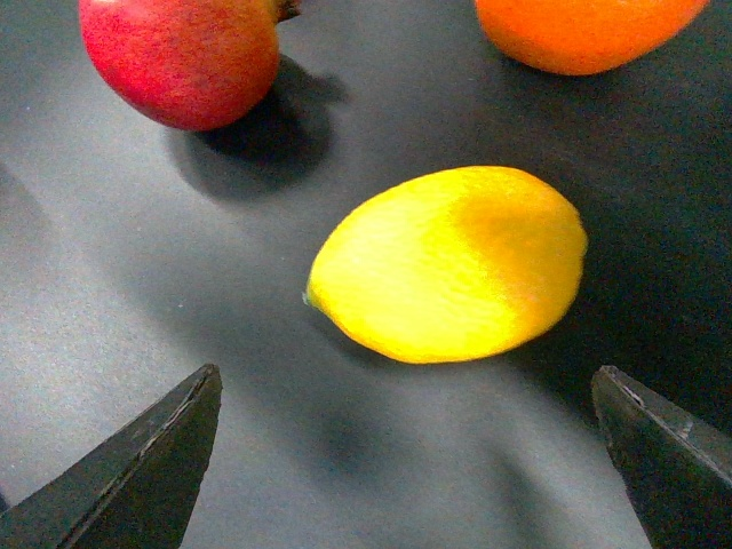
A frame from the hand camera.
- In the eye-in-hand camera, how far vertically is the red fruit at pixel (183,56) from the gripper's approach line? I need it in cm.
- up 5.8cm
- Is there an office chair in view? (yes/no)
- no
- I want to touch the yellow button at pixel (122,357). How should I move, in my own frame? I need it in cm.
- I can't tell, because I don't see any yellow button.
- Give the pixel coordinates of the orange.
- (585,30)
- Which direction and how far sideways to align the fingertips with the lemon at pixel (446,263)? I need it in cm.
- right 1.3cm
